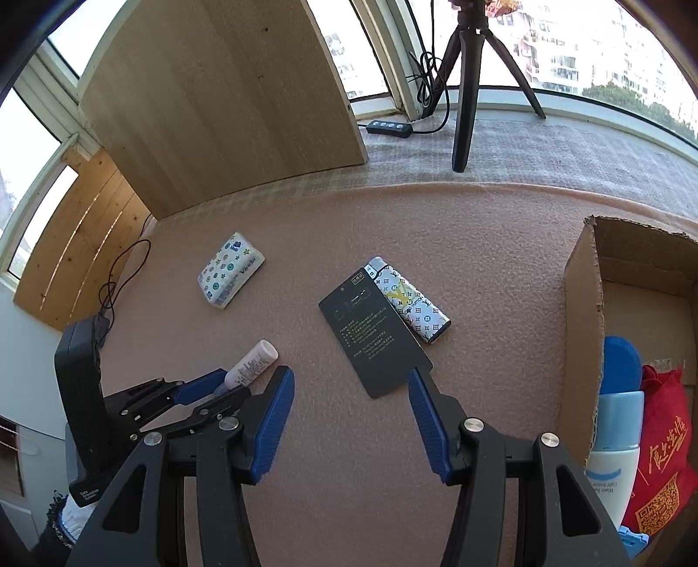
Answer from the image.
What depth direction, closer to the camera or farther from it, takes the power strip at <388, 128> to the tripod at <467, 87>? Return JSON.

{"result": "closer"}

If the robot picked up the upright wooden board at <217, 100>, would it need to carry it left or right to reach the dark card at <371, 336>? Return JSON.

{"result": "right"}

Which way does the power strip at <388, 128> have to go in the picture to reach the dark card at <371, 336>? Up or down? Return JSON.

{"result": "down"}

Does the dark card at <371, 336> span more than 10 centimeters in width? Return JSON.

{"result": false}

